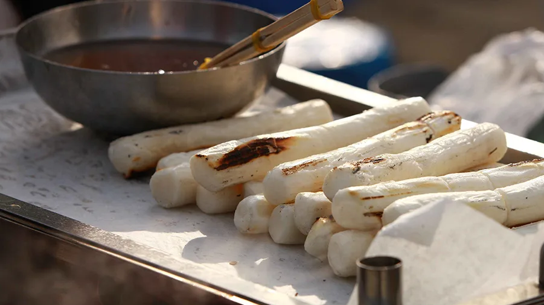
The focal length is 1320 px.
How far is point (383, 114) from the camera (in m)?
1.02
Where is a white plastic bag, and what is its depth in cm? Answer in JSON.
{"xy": [542, 81], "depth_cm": 147.5}
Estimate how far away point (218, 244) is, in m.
0.93
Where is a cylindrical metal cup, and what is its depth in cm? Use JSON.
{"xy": [380, 290], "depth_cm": 79.2}
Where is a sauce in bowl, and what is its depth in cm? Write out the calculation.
Location: (137, 55)
Endpoints: (44, 56), (227, 46)
Size in the image = sqrt((227 - 44)^2 + (56 - 46)^2) = 183 px
True size: about 15.4 cm
Distance = focal length * true size / size in the image = 1320 * 15.4 / 183 = 111.1 cm
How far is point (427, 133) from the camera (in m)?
0.98
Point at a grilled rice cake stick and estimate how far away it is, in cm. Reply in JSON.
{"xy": [388, 191], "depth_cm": 88.2}
